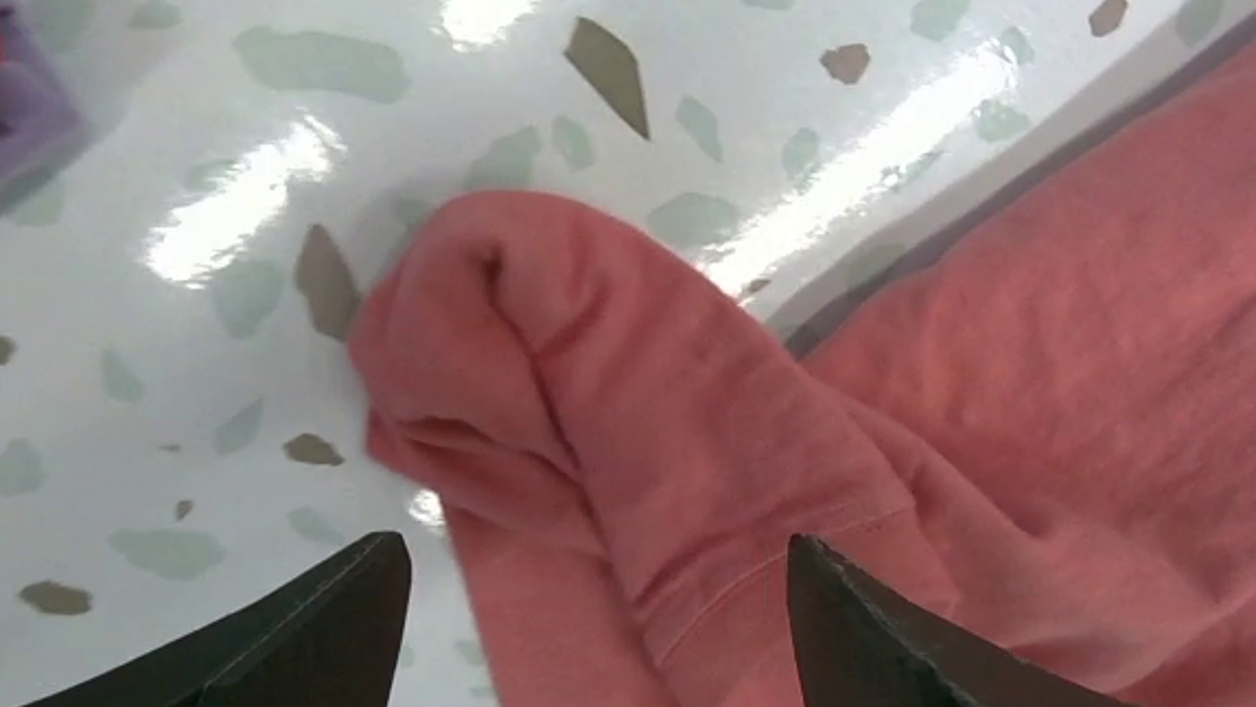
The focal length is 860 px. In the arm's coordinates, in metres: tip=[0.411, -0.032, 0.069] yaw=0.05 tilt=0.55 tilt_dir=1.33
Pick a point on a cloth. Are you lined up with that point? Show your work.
Cloth: at (1062, 434)
Spot straight below the gripper: (571, 470)
Gap right in the picture ~ 0.113 m
Gap up in the picture ~ 0.003 m
Picture right, in the arm's axes = (cos(yaw), sin(yaw)) = (cos(0.05), sin(0.05)) = (0.999, 0.050)
Picture up, in the arm's axes = (-sin(yaw), cos(yaw)) = (-0.050, 0.999)
Move = gap right * picture right + gap up * picture up = 0.113 * (0.999, 0.050) + 0.003 * (-0.050, 0.999) = (0.113, 0.009) m
New position = tip + move = (0.411, -0.032) + (0.113, 0.009) = (0.524, -0.023) m
Distance to move = sqrt(0.113**2 + 0.009**2) = 0.113 m
Lined up (within 0.02 m)? 0.113 >= 0.02, so no
